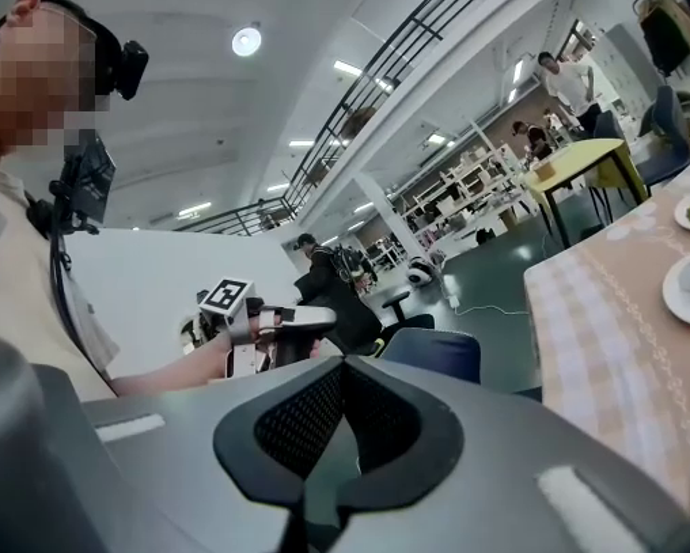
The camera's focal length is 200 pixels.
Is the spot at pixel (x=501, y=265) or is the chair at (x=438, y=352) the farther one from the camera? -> The spot at pixel (x=501, y=265) is deeper.
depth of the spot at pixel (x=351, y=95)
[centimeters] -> Roughly 320.9 cm.
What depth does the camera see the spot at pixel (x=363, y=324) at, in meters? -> I'd say 1.537 m.
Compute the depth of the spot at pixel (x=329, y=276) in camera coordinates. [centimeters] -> Around 159.7 cm.
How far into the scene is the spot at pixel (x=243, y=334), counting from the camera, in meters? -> Looks like 0.243 m.
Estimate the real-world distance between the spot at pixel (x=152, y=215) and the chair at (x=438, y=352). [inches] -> About 309.1 in.
